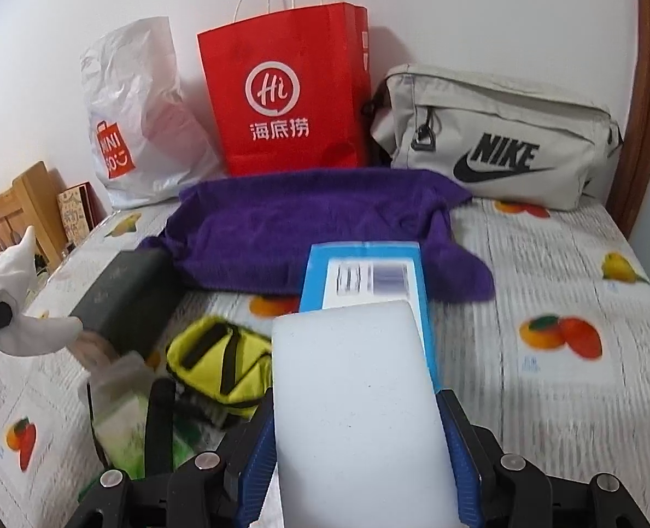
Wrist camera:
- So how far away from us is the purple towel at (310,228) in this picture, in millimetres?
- 401 millimeters
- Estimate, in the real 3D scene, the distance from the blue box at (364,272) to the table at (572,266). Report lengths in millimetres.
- 259 millimeters
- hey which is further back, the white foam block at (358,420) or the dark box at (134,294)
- the dark box
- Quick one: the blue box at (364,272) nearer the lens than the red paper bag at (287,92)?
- yes
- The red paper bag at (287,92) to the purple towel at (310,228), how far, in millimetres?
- 209 millimeters
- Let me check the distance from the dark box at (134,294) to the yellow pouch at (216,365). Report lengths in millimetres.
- 107 millimeters
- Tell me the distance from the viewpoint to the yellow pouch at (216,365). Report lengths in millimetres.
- 236 millimeters
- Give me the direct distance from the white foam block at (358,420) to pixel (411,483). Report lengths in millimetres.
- 25 millimeters
